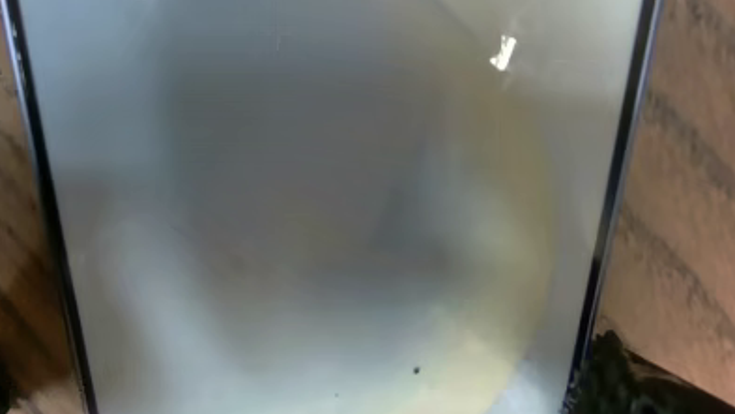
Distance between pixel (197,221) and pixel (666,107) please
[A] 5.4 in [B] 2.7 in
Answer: [B] 2.7 in
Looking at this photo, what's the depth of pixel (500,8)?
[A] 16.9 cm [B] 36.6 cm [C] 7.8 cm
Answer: [C] 7.8 cm
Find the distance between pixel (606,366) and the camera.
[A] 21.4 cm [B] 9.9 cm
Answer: [B] 9.9 cm
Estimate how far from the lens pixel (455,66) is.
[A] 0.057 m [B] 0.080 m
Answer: [B] 0.080 m
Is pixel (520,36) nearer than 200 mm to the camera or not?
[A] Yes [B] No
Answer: [A] Yes
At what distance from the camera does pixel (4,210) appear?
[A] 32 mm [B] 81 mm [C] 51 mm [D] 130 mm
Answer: [B] 81 mm
